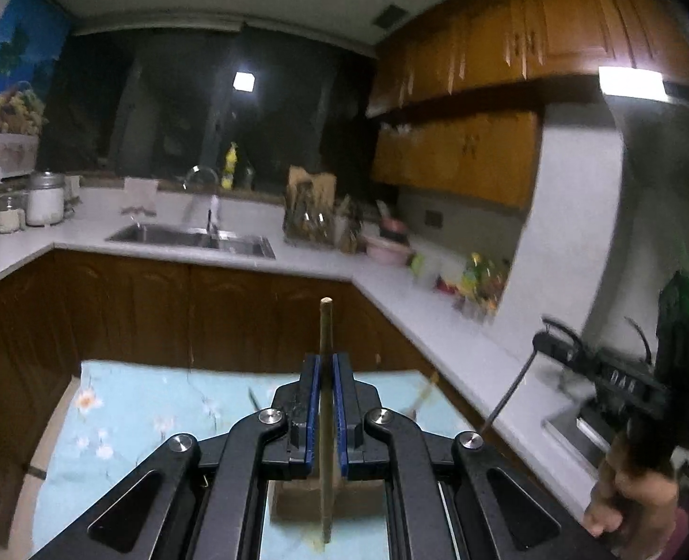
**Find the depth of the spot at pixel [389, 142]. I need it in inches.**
The depth is 66.0 inches.

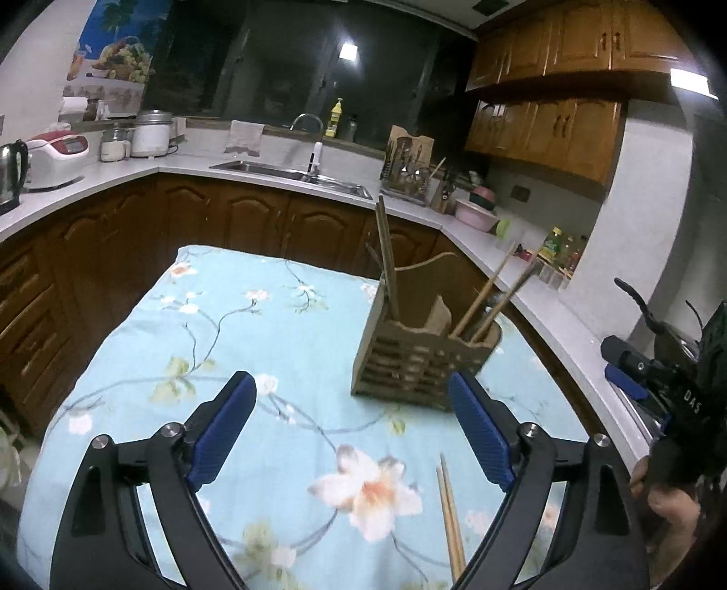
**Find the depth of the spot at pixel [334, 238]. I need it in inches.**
The depth is 50.7 inches.

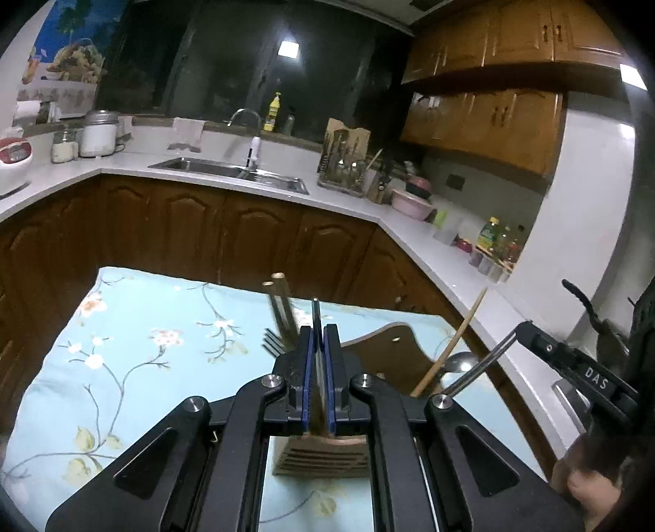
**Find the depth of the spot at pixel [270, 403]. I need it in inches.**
The depth is 2.9 inches.

